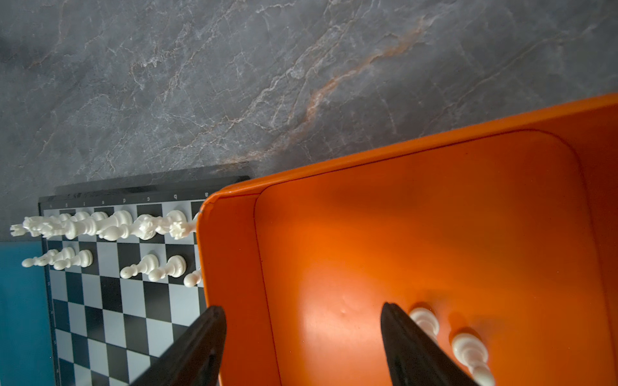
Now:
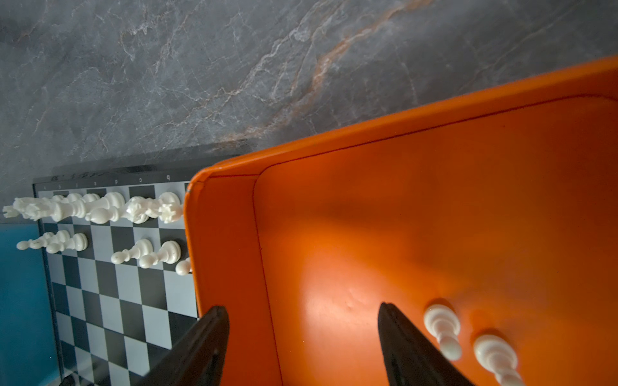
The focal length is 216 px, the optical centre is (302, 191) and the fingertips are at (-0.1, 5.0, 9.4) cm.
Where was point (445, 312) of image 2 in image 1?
[426, 314]
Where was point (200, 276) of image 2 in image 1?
[209, 288]
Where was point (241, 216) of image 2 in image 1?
[244, 232]
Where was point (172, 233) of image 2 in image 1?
[179, 249]
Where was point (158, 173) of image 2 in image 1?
[165, 192]
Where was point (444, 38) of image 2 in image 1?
[416, 80]
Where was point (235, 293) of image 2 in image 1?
[239, 303]
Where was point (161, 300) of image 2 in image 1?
[165, 313]
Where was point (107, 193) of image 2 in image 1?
[115, 211]
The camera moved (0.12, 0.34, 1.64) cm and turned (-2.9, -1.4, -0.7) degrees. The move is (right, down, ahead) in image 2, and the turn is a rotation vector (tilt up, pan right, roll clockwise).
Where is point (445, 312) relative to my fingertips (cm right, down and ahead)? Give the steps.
Match in image 1: (426, 314)
Lens distortion: small
Without the rotation = (426, 314) rotated by (2.9, 1.4, 0.7) degrees = (428, 303)
Parallax in x = 428 - 445 = -17 px
Pixels from centre = 428 - 302 = 126 px
Depth = (focal length × move right - pixels from centre × move ahead) / parallax = (216 × 0.12 - 126 × 1.64) / (-17) = (25.92 - 206.64) / (-17) = -180.72 / (-17) = 10.6 cm
Right of the camera ≈ 7.1 cm
Down from the camera ≈ 5.5 cm
Offset = (right, down, depth) - fingertips = (7.1, 5.5, 10.6) - (-0.1, 5.0, 9.4) = (7.2, 0.5, 1.2) cm
Would closing now pinch that exact spot? no
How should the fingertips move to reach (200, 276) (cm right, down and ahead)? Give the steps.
Match in image 1: (209, 288)
Lens distortion: small
Without the rotation = (209, 288) rotated by (2.9, 1.4, 0.7) degrees = (216, 273)
Parallax in x = 216 - 200 = 16 px
Pixels from centre = 216 - 302 = -86 px
Depth = (focal length × move right - pixels from centre × move ahead) / parallax = (216 × 0.12 - (-86) × 1.64) / 16 = (25.92 - (-141.04)) / 16 = 166.96 / 16 = 10.4 cm
Right of the camera ≈ -4.9 cm
Down from the camera ≈ 3.8 cm
Offset = (right, down, depth) - fingertips = (-4.9, 3.8, 10.4) - (-0.1, 5.0, 9.4) = (-4.8, -1.2, 1.0) cm
Would closing now pinch that exact spot? maybe
